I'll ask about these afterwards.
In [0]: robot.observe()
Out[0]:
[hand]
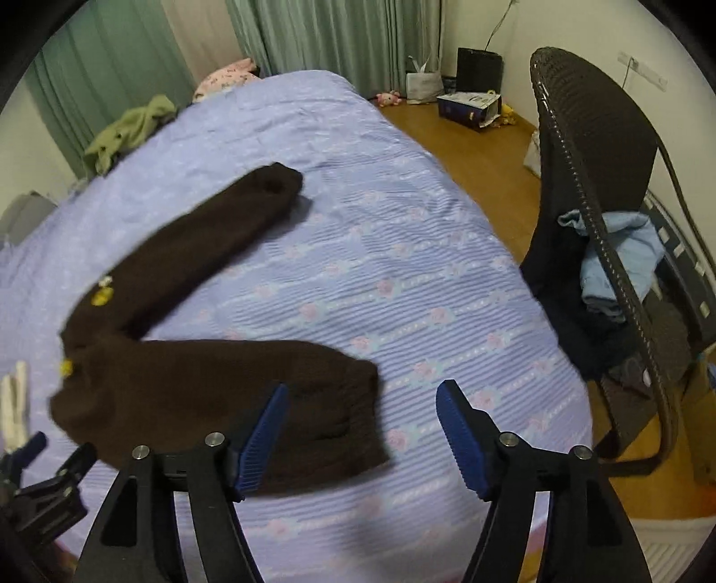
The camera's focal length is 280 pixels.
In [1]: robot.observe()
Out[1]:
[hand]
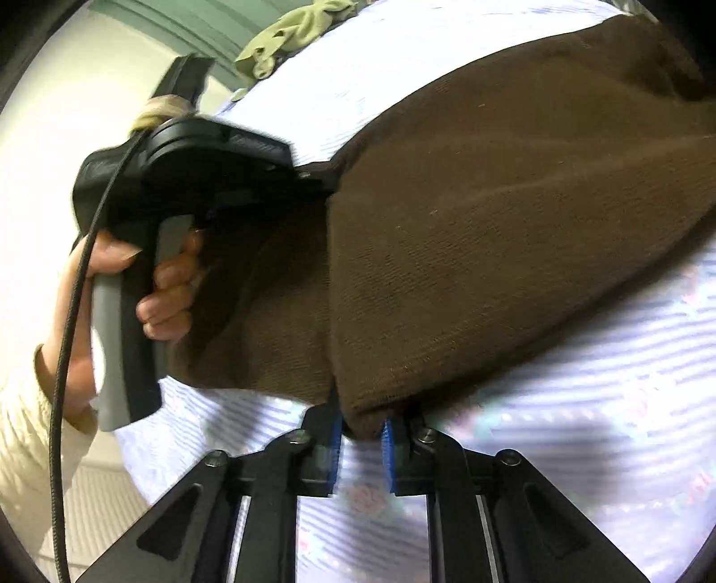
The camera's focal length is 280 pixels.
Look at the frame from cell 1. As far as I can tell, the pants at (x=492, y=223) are 0.086 m from the camera.
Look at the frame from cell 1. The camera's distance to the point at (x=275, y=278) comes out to 0.157 m.
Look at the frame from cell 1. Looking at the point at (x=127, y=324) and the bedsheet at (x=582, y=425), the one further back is the point at (x=127, y=324).
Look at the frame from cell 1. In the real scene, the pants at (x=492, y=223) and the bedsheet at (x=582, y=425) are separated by 0.083 m, point to point.
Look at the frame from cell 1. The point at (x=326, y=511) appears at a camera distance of 0.112 m.
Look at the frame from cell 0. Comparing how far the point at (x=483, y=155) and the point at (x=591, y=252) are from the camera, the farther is the point at (x=483, y=155).
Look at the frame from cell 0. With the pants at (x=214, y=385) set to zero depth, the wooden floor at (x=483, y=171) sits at 0.959 m.
